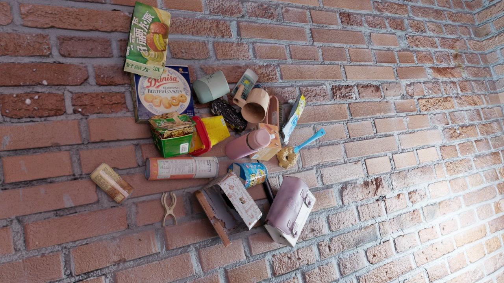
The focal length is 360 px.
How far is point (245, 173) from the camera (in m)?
1.156
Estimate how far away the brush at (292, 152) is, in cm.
136.3
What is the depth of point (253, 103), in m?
1.203
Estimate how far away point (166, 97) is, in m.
1.115
